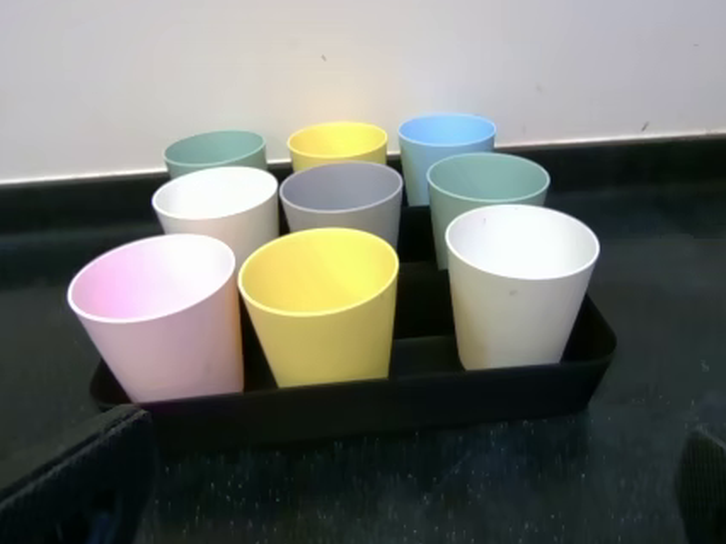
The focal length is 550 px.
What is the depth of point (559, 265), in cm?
29.1
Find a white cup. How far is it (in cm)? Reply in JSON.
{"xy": [524, 283], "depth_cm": 24.8}
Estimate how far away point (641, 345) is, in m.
0.336
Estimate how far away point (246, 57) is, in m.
0.440
